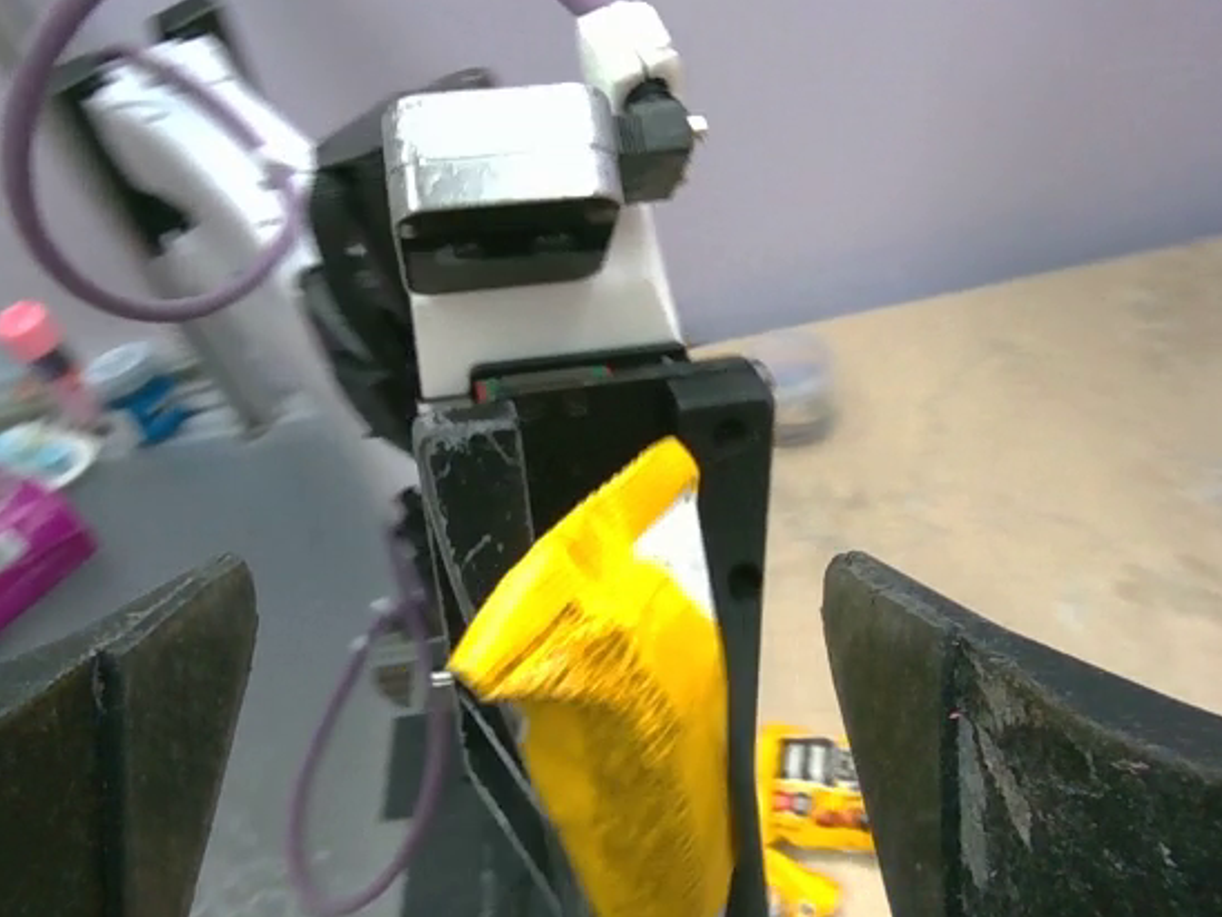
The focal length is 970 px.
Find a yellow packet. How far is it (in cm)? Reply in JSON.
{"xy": [803, 768], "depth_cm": 48.3}
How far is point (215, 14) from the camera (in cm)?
46.1
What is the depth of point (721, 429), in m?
0.200
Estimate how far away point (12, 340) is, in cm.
83.5
